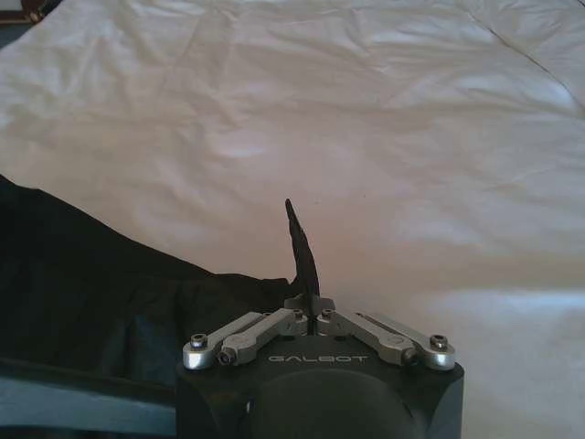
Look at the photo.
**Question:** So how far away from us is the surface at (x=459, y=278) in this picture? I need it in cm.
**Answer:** About 31.6 cm.

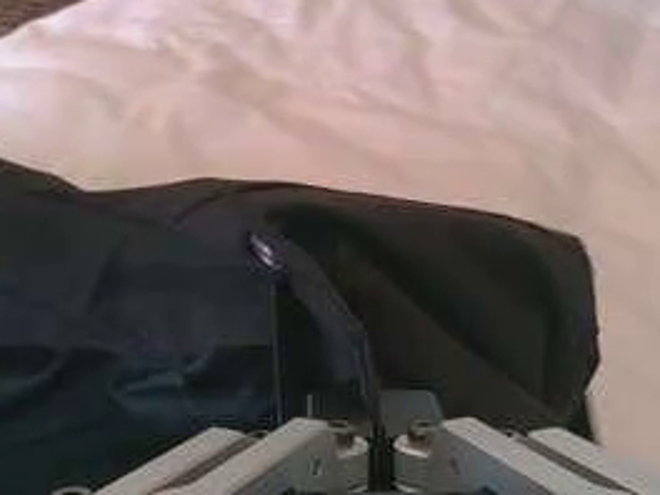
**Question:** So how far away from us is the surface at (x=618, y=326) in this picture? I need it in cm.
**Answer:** About 49.6 cm.

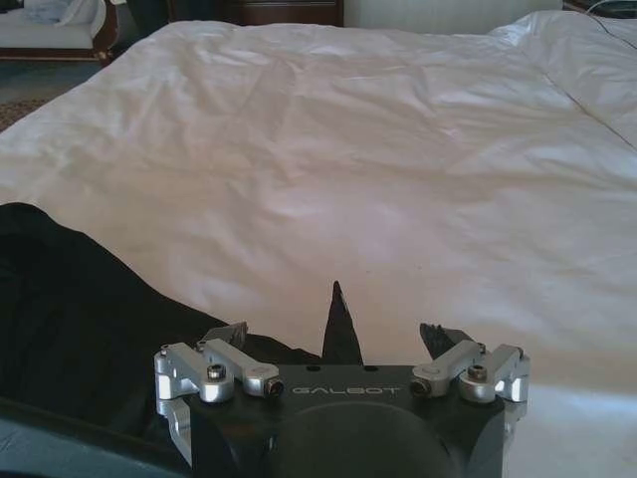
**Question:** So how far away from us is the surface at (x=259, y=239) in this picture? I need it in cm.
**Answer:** About 44.5 cm.

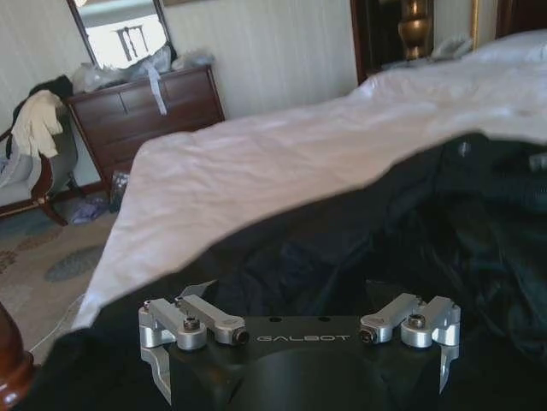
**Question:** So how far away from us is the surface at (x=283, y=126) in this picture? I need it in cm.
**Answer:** About 132.1 cm.

